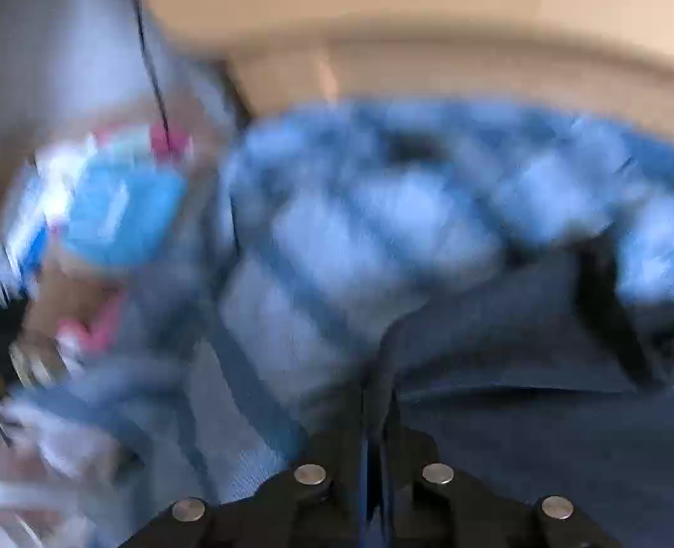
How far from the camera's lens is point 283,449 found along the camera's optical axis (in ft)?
0.402

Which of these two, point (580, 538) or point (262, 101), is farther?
point (262, 101)

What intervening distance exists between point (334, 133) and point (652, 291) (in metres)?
0.208

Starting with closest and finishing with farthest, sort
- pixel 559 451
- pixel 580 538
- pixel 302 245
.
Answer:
1. pixel 580 538
2. pixel 559 451
3. pixel 302 245

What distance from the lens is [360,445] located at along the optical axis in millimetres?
85

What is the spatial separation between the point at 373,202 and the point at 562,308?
0.334ft

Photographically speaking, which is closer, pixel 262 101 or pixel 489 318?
pixel 489 318

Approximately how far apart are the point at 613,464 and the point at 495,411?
6.1 cm

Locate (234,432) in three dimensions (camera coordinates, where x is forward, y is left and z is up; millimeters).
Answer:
(132, 39, -59)

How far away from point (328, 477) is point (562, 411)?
0.115 metres

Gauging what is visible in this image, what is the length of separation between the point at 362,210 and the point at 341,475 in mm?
128

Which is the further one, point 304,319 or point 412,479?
point 304,319

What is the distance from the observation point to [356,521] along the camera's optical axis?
6.6 cm

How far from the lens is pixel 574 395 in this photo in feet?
0.449

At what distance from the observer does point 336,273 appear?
0.165 m

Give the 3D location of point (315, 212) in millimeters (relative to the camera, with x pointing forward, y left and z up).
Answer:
(181, 10, 29)

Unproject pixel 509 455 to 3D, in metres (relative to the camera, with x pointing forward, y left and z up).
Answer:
(0.129, -0.067, -0.072)

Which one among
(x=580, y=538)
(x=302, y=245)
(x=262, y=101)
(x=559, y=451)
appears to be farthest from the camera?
(x=262, y=101)

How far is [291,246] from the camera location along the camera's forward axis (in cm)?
17.3

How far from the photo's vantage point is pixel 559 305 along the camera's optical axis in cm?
15.2

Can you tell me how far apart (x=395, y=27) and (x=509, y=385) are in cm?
18.1

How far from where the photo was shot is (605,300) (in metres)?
0.145

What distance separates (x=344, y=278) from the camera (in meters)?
0.165
